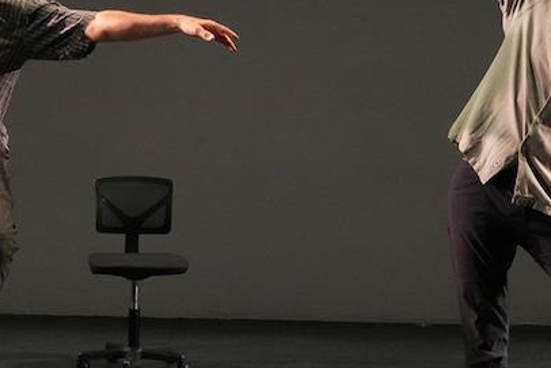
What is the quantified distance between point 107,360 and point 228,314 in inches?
59.4

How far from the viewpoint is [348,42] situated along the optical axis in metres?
6.79

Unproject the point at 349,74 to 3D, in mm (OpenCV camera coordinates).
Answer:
(403, -600, 6796)

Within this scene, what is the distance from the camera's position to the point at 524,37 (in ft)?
11.4

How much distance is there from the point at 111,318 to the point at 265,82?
1523 mm

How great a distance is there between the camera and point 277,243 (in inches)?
270

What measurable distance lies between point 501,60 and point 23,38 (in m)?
1.36

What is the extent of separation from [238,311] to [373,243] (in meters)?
0.83

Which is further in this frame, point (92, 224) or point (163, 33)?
point (92, 224)

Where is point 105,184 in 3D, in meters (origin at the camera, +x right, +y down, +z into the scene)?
(-0.76, 0.00, 5.63)

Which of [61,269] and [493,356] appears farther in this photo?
[61,269]

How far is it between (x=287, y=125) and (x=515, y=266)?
1.46 metres

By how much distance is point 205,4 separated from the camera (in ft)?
22.2

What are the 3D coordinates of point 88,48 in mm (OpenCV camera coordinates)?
(-521, -380, 3489)

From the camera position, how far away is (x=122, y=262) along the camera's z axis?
5.25 metres

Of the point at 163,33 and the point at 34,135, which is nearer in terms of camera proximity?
the point at 163,33

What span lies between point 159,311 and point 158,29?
377 centimetres

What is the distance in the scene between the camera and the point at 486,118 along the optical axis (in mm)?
3461

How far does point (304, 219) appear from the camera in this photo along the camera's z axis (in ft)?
22.4

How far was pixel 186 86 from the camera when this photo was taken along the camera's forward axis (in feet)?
22.3

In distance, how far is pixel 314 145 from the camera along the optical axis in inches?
268
